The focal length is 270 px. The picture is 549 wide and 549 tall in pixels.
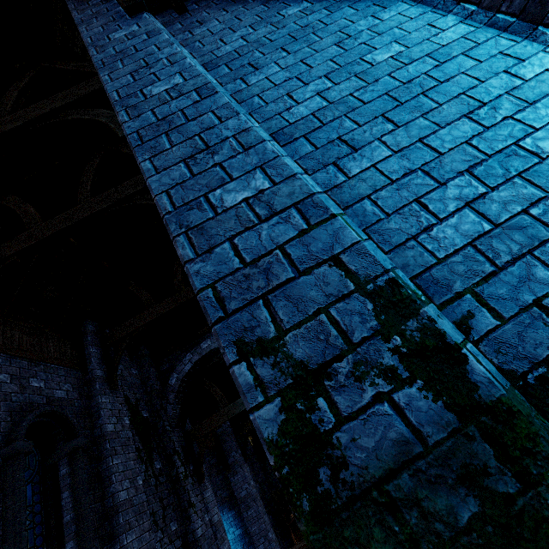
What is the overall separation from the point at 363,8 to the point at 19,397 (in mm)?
8311

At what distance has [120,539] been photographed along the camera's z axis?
218 inches

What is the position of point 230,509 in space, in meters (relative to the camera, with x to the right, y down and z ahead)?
(-2.12, 11.29, 13.16)

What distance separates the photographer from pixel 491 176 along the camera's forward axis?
1.64 metres

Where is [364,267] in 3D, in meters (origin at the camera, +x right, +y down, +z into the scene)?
(0.39, -0.03, 1.18)

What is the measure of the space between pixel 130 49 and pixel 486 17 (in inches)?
130

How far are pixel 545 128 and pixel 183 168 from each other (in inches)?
90.9

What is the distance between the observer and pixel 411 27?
259cm

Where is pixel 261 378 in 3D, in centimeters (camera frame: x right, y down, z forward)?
(-5, 39, 103)

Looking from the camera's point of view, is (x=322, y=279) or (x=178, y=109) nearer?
(x=322, y=279)

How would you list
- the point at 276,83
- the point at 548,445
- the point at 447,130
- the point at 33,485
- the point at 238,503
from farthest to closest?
the point at 238,503 → the point at 33,485 → the point at 276,83 → the point at 447,130 → the point at 548,445

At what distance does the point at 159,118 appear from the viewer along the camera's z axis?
6.62ft

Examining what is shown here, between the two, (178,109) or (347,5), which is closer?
(178,109)

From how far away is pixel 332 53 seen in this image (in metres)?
2.60

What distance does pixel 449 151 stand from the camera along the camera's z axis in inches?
70.4

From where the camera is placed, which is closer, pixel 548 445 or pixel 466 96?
pixel 548 445

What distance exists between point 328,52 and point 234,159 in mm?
1882

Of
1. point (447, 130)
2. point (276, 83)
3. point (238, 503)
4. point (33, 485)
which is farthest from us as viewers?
point (238, 503)

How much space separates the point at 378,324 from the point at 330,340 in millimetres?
194

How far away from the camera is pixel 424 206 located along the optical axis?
1.62m

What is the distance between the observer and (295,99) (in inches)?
92.4

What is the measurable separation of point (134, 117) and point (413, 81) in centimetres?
220

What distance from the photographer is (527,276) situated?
133cm
